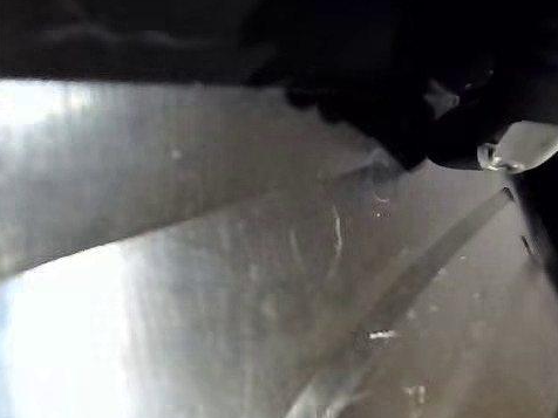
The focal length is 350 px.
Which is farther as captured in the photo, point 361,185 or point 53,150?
point 361,185

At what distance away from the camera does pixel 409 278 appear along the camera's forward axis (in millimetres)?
86

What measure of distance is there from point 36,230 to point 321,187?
59 millimetres

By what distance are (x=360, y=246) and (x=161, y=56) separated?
77 mm

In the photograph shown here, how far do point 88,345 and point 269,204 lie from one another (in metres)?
0.03

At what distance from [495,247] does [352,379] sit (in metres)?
0.08

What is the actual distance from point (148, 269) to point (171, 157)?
0.02 m

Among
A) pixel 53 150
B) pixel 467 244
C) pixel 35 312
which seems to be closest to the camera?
pixel 53 150

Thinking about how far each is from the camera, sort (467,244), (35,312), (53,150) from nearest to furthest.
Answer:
1. (53,150)
2. (35,312)
3. (467,244)

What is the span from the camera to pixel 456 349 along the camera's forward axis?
0.10 metres

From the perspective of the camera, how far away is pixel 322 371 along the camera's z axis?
6.3 centimetres

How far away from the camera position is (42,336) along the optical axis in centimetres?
7.7

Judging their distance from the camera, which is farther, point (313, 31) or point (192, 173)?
point (313, 31)

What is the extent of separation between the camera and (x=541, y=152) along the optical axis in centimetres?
6.3

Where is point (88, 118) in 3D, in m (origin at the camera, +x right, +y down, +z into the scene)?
(-0.029, -0.014, 0.059)

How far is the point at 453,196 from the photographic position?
10.2 cm

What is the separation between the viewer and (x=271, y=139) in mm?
125

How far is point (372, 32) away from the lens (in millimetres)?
121

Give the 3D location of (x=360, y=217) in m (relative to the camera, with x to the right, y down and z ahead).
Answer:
(0.019, 0.002, 0.078)

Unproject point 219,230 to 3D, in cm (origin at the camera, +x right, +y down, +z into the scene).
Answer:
(-0.9, 0.3, 5.8)

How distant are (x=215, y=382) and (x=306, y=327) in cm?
1.8

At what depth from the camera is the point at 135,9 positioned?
8.1 centimetres
